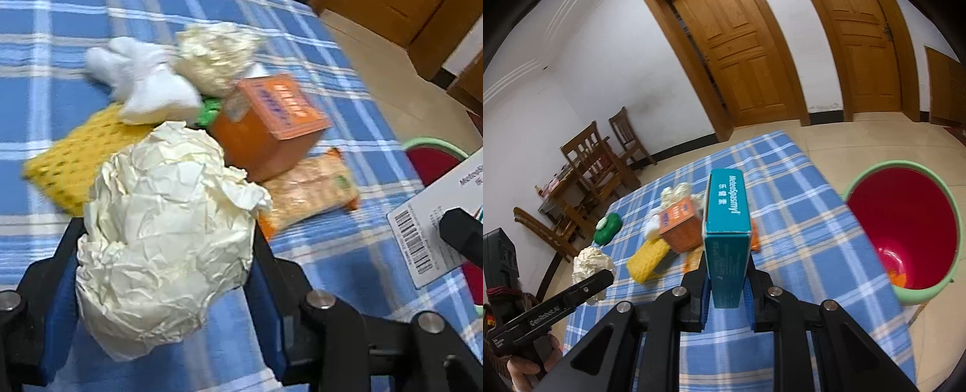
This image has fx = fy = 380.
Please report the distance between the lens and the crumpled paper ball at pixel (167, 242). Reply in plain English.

Depth: 9.1 centimetres.

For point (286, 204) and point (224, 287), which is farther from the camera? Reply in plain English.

Point (286, 204), by depth.

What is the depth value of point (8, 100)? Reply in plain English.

The depth is 20.1 centimetres.

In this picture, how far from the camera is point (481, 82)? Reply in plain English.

Estimated at 212.8 centimetres.

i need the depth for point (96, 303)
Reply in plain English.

About 8.9 centimetres.

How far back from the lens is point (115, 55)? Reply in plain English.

I'd say 22.4 centimetres.

